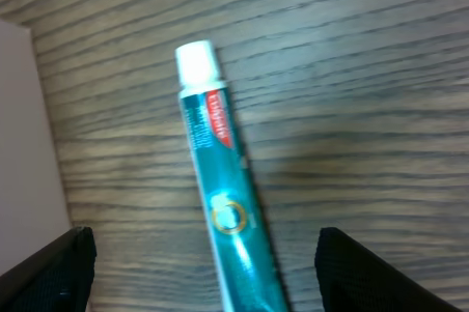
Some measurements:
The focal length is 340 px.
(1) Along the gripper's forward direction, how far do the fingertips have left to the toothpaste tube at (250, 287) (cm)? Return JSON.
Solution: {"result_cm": 3.2}
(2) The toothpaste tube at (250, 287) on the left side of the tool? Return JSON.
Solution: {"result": false}
